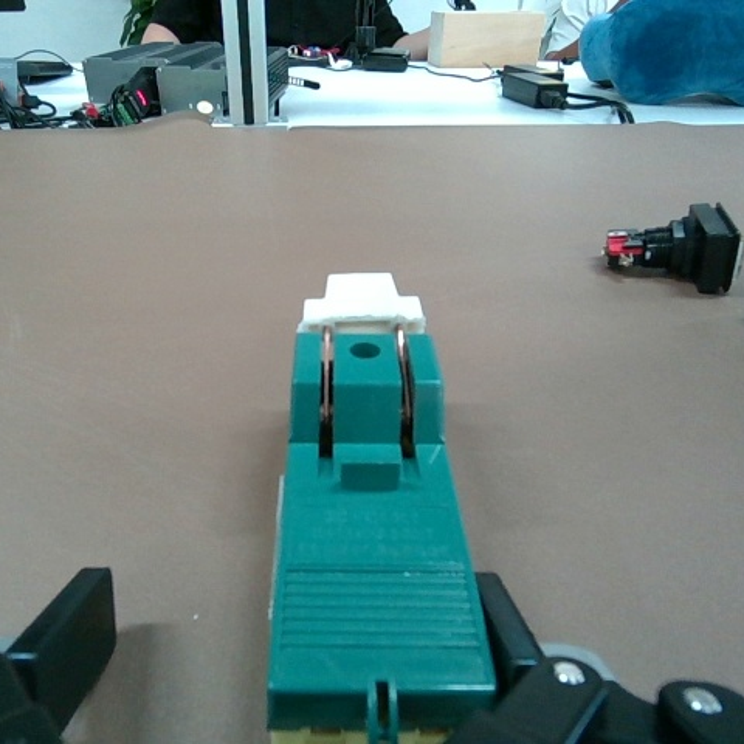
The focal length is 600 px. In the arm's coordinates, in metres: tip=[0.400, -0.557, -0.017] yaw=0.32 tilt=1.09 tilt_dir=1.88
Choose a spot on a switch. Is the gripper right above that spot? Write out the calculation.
Switch: at (368, 575)
Spot straight below the gripper: (289, 605)
Offset right in the picture ≈ 0.019 m
Offset up in the picture ≈ -0.020 m (as if seen from straight overhead; perspective puts the point's pixel above the landing spot)
Picture right, in the arm's axes = (cos(yaw), sin(yaw)) = (cos(0.32), sin(0.32)) = (0.949, 0.315)
Picture up, in the arm's axes = (-sin(yaw), cos(yaw)) = (-0.315, 0.949)
Move = offset right × picture right + offset up × picture up = 0.019 × (0.949, 0.315) + (-0.020) × (-0.315, 0.949) = (0.024, -0.013) m
New position = tip + move = (0.400, -0.557) + (0.024, -0.013) = (0.424, -0.570) m
Length of the move = √(0.024² + (-0.013)²) = 0.027 m
Lined up (within 0.02 m)? 0.027 ≥ 0.02, so no
